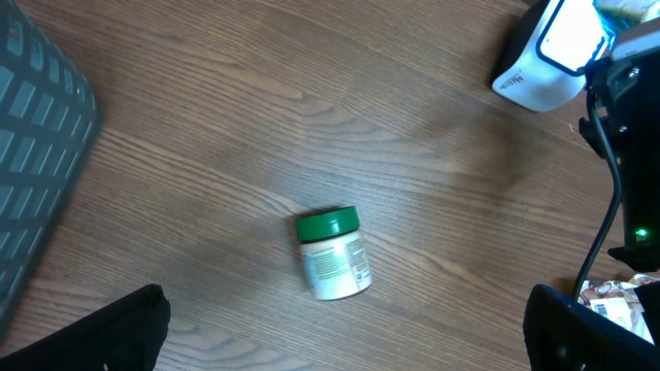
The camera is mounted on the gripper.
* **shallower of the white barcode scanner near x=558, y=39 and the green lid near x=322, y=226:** green lid
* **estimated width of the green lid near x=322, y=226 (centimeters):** 2.4
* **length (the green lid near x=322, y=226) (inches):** 2.5
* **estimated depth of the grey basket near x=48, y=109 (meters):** 0.249
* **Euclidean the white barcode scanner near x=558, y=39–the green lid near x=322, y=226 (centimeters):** 34.6
